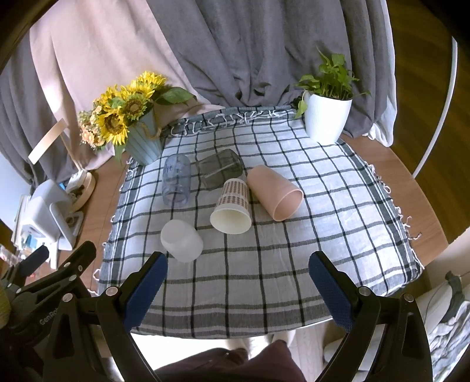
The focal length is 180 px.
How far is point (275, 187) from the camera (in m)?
0.314
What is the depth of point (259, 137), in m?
0.518
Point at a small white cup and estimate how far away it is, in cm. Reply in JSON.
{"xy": [181, 240], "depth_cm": 28.1}
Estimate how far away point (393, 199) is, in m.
0.335
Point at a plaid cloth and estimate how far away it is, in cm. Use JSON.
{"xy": [248, 284], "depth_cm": 28.0}
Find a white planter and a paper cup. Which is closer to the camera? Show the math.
White planter: at (325, 114), depth ≈ 39.0 cm
Paper cup: at (231, 218), depth ≈ 31.9 cm
Compare the depths: 31.9 < 39.0
Answer: paper cup
